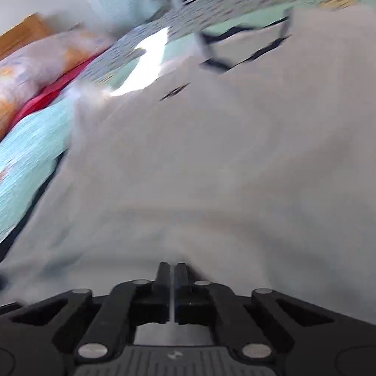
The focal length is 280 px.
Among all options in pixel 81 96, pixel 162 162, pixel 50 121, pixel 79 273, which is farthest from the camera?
pixel 50 121

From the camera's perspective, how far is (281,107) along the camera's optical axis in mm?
211

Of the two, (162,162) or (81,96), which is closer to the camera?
(162,162)

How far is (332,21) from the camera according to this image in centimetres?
28.7

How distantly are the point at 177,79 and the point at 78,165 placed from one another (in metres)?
0.185

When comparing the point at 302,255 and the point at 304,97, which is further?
the point at 304,97

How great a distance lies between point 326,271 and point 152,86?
386mm

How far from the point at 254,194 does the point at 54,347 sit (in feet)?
0.449

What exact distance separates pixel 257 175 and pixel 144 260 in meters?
0.088

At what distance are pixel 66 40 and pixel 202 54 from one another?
3.798 ft

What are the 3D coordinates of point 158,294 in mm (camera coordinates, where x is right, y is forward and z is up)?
(-10, 94, -38)

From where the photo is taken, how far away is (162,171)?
0.231 meters

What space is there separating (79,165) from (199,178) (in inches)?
8.00

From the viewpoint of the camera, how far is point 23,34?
1.359 m

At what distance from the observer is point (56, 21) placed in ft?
5.698

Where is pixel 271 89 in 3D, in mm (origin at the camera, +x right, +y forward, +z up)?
(77, 237, 91)

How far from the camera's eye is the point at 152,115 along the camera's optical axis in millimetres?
330

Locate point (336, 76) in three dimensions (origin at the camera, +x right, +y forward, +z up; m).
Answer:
(0.129, 0.203, 0.098)

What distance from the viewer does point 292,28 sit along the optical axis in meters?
0.330

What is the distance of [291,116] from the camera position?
197 millimetres

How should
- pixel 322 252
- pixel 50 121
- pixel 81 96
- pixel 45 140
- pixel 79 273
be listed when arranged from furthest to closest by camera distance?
pixel 50 121 → pixel 45 140 → pixel 81 96 → pixel 79 273 → pixel 322 252

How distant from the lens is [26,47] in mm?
1065

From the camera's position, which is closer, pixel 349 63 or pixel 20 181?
pixel 349 63
